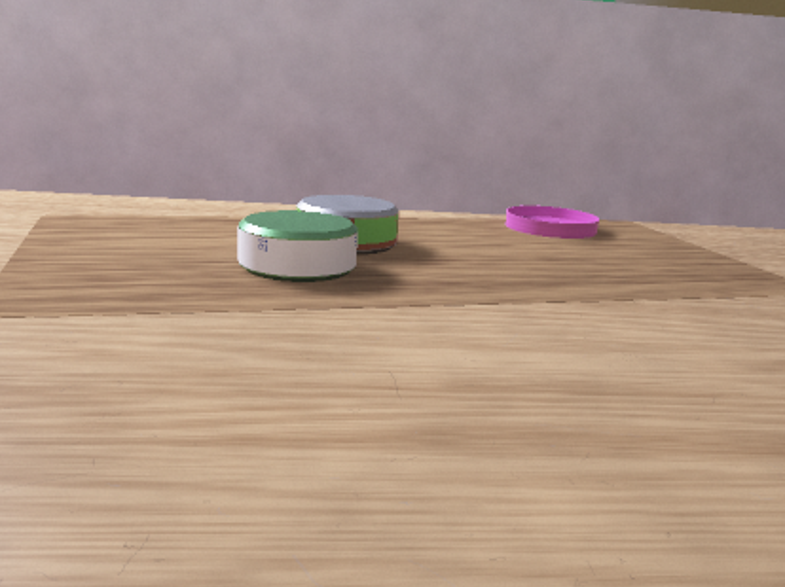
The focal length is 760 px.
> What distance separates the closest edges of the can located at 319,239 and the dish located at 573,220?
22.6 cm
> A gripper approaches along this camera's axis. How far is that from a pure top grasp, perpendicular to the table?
73 deg
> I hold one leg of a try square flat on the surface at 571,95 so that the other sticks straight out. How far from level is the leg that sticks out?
0 deg
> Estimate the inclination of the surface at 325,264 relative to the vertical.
0 deg
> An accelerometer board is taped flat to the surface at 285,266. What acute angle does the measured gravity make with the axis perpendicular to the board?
89 deg
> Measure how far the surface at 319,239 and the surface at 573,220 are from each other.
37.6 cm
